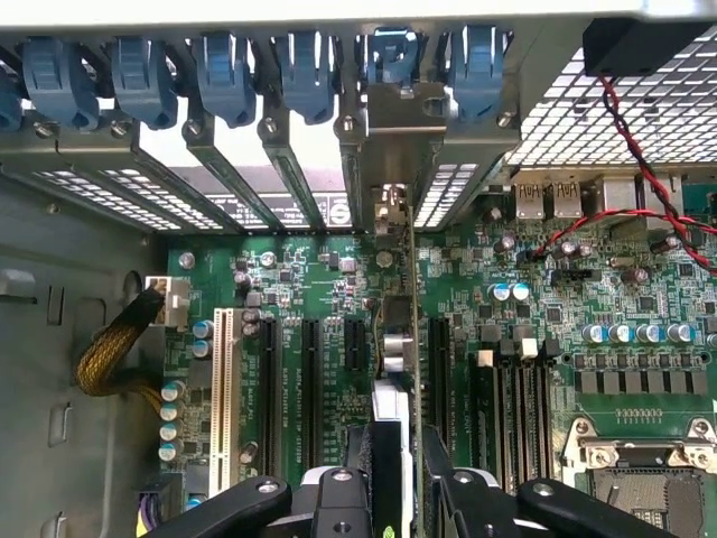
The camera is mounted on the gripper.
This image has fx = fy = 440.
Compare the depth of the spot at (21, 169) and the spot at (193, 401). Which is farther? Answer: The spot at (193, 401)
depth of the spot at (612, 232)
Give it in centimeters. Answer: Around 21.8 cm
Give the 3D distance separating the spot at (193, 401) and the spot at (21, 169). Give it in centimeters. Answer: Around 12.9 cm
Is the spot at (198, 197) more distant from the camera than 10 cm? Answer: Yes
